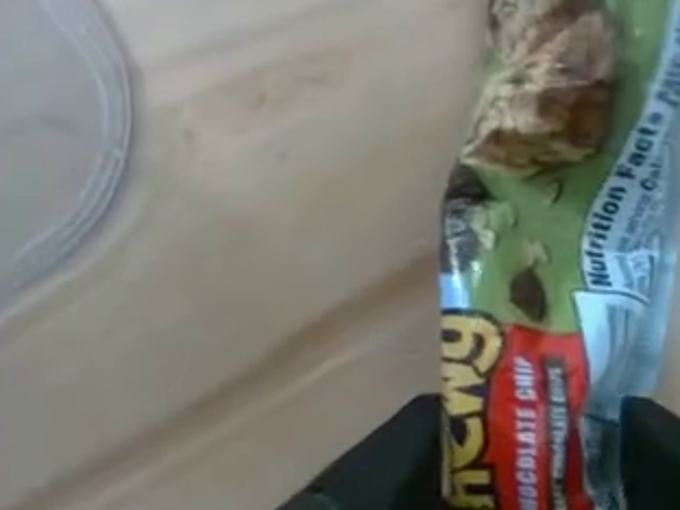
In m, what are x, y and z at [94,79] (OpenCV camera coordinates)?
(-0.041, -0.030, 0.132)

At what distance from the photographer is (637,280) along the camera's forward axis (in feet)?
0.315

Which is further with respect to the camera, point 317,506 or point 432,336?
point 432,336

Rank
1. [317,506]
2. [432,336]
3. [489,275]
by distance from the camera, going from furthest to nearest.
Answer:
[432,336], [489,275], [317,506]

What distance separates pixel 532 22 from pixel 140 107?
69mm

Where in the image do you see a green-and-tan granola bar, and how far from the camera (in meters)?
(561, 277), 0.094 meters

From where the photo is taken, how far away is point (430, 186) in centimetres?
12.1

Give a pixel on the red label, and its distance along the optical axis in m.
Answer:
(532,493), 0.089 m

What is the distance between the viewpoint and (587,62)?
0.094 meters

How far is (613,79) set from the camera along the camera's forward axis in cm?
9.4

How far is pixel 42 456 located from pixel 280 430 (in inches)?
1.61

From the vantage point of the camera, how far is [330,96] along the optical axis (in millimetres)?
125

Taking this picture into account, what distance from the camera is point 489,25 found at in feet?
0.360

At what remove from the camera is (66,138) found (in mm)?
132

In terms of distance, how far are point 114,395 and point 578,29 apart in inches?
3.76

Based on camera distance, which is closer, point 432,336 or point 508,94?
point 508,94

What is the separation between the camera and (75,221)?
131 millimetres

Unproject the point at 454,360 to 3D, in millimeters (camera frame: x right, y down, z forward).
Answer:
(15, 14, 93)
